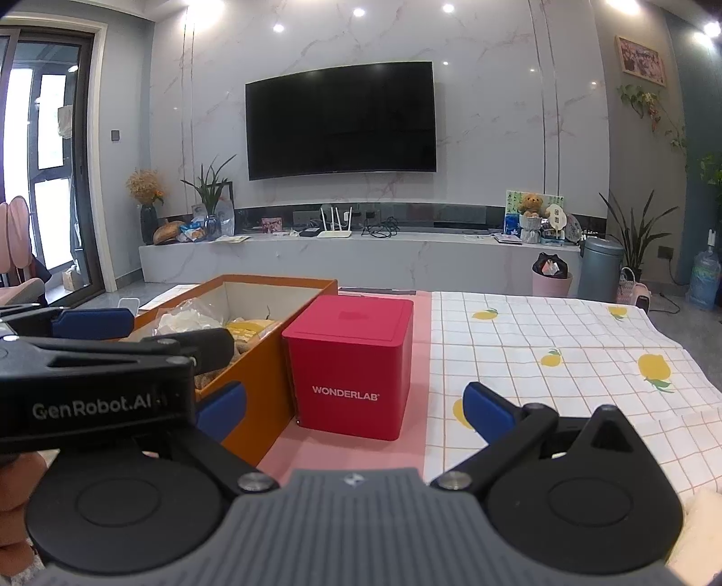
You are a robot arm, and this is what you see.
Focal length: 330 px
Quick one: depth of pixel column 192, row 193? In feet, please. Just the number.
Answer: 7.5
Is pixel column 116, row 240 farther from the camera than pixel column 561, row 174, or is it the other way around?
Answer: pixel column 116, row 240
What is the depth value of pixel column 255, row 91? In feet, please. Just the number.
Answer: 6.0
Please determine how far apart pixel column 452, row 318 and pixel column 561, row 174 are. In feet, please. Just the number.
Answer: 5.8
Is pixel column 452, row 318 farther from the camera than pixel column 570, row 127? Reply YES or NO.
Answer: NO.
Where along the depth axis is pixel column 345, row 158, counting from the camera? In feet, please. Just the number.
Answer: 6.2
